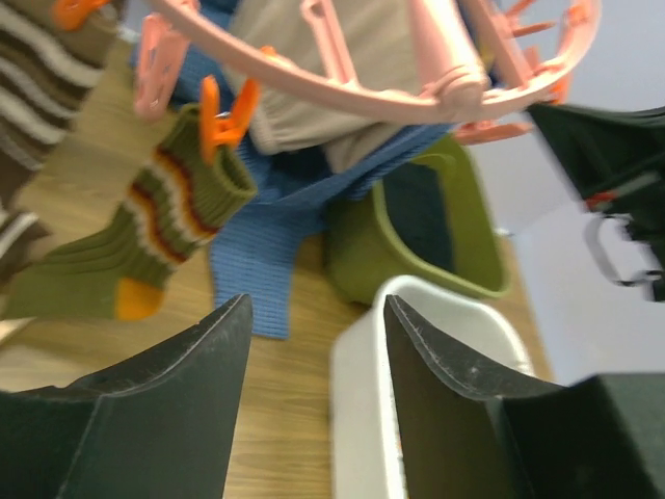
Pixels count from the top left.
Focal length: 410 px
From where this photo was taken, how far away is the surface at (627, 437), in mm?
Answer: Approximately 32 millimeters.
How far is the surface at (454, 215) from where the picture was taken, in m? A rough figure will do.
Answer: Approximately 0.79 meters.
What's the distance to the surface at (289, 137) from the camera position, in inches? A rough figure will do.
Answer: Approximately 21 inches.
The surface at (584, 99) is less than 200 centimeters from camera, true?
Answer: Yes.
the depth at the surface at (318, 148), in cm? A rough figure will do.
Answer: Approximately 61 centimeters.
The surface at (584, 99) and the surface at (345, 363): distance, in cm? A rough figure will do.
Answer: Approximately 72 centimeters.
